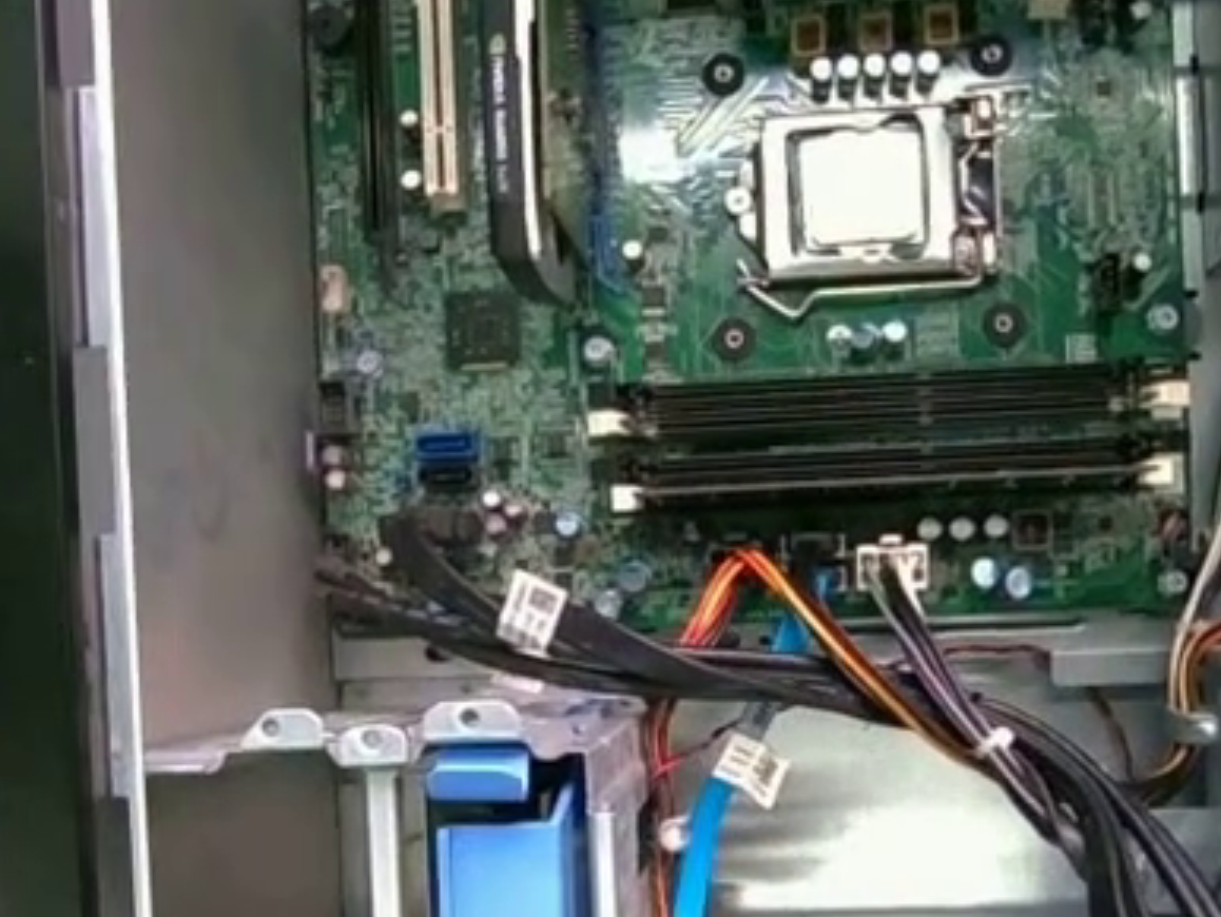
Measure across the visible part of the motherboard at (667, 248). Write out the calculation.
Real size: about 24.5 cm
Opposite edges: (317, 248), (1181, 248)
Size in the image = 1181 - 317 = 864 px
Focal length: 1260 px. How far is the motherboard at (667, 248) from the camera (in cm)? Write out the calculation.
Distance from the camera = focal length * real size / size in the image = 1260 * 24.5 / 864 = 35.7 cm
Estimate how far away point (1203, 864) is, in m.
0.299
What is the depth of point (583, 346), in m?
0.357
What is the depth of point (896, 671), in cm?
30.6
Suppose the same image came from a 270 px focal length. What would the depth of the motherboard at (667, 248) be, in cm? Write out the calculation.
Distance from the camera = focal length * real size / size in the image = 270 * 24.5 / 864 = 7.7 cm
